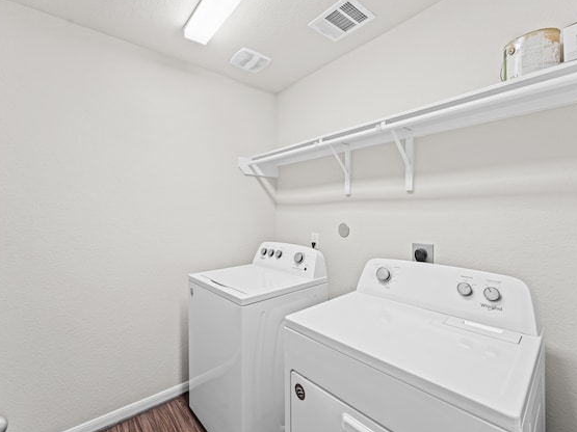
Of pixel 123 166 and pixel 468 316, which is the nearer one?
pixel 468 316

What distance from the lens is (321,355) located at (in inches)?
37.1

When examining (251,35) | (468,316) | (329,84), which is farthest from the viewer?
(329,84)

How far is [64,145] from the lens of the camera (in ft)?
4.99

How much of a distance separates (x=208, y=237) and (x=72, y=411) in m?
1.25

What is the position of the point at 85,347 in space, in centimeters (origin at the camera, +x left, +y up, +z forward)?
(120, -78, 158)

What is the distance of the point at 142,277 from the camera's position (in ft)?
5.81

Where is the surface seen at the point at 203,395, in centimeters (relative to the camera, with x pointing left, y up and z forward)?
(52, -109, 162)

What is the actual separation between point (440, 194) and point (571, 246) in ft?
1.72

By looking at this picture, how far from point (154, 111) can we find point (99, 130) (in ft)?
1.18

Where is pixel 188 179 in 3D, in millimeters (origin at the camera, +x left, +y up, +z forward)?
(739, 273, 1965)

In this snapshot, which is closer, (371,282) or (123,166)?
(371,282)

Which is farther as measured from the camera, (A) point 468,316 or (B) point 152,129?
(B) point 152,129

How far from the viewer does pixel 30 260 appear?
4.69ft

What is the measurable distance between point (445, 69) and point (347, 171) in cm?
75

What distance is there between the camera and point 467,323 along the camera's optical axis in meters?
1.03

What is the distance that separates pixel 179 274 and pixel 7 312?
85 cm

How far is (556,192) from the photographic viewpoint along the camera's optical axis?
1.05m

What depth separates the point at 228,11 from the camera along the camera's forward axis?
139 cm

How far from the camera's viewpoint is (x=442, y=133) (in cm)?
137

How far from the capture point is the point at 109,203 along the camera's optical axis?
5.44ft

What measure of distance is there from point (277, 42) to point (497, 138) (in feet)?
4.60

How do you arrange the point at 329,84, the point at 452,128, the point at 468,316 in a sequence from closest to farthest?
1. the point at 468,316
2. the point at 452,128
3. the point at 329,84
